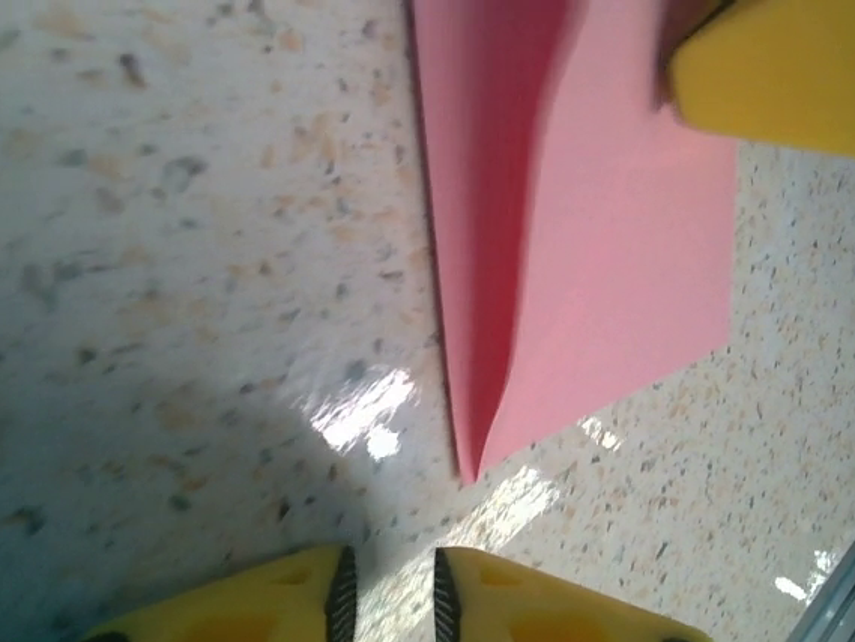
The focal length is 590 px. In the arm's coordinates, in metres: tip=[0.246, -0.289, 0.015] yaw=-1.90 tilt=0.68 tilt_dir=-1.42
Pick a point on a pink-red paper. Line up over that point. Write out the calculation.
Pink-red paper: pixel (583, 211)
Going straight down, the gripper lands at: (373, 560)
Error right in the image ≈ 0.048 m
Error up in the image ≈ 0.059 m
Image right, in the arm's axes = (cos(yaw), sin(yaw)) = (cos(-1.90), sin(-1.90)) = (-0.323, -0.946)
Image up, in the arm's axes = (-sin(yaw), cos(yaw)) = (0.946, -0.323)
Move = error right · image right + error up · image up = 0.048 · (-0.323, -0.946) + 0.059 · (0.946, -0.323) = (0.040, -0.064) m
New position = tip + move = (0.246, -0.289) + (0.040, -0.064) = (0.286, -0.353) m
Length of the move = √(0.040² + (-0.064)²) = 0.075 m
Lined up before moving (within 0.02 m)? 0.075 ≥ 0.02, so no
